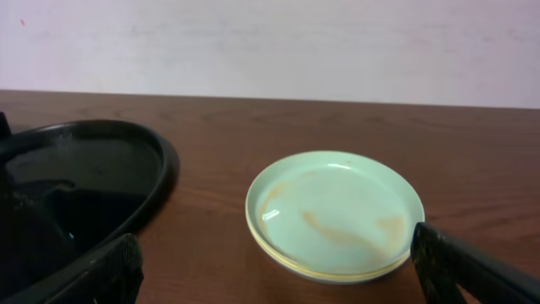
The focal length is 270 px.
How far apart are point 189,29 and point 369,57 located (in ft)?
1.20

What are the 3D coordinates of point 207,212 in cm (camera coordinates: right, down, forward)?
(-7.1, 7.4, 32.8)

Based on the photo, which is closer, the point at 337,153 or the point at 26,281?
the point at 26,281

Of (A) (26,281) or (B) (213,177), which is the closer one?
(A) (26,281)

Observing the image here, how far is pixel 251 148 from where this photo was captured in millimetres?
443

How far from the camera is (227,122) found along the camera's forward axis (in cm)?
52.3

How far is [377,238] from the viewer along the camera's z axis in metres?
0.28

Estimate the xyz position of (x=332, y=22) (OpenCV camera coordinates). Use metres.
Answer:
(0.122, -0.240, 0.508)

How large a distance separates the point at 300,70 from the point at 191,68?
0.785ft

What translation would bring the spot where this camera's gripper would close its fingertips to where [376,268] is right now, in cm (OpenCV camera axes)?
(9.5, 6.7, 14.1)

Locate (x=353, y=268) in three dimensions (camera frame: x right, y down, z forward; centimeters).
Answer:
(7.9, 10.8, 25.0)

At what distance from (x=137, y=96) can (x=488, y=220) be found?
0.69 m

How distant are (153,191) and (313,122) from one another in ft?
1.00

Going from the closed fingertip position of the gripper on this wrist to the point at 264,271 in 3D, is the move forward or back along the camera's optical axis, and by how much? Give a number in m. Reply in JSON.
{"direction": "forward", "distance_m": 0.165}

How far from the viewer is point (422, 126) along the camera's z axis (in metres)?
0.49

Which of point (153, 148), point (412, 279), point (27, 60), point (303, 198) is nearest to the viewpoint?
point (412, 279)

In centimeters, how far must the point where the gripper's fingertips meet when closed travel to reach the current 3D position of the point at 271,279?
17.9

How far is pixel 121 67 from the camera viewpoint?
63.0 centimetres

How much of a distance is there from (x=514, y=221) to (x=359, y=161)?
0.18m

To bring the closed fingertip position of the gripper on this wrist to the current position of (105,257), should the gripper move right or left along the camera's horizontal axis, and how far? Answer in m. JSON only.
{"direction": "left", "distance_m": 0.046}

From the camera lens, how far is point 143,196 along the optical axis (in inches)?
13.70

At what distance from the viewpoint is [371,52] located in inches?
20.66

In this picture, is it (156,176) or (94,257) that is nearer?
(94,257)

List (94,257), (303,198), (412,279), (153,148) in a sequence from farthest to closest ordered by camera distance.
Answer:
1. (153,148)
2. (303,198)
3. (412,279)
4. (94,257)

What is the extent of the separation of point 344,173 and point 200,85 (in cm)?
40.7

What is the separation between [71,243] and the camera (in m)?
0.29

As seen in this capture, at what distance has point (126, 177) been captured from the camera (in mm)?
382
